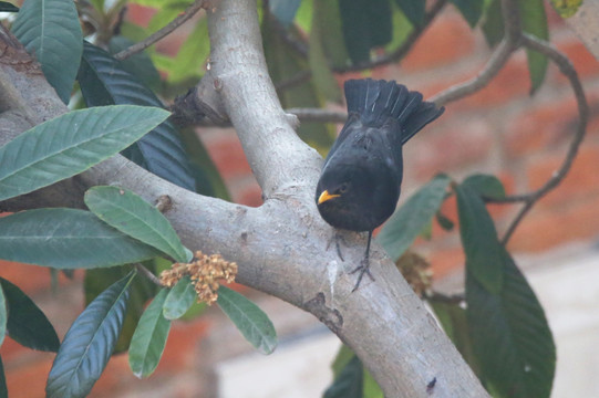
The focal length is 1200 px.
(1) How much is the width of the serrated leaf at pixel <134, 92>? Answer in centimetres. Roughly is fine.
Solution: 6 centimetres
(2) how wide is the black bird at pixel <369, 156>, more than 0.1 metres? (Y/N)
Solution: N
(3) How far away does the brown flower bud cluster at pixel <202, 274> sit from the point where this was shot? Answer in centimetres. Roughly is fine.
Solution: 89 centimetres
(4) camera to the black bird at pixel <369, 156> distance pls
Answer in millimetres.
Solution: 1128 millimetres
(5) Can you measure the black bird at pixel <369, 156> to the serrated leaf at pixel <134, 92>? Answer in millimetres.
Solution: 230 millimetres
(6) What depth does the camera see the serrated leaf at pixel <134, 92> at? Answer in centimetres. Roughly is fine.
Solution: 114 centimetres
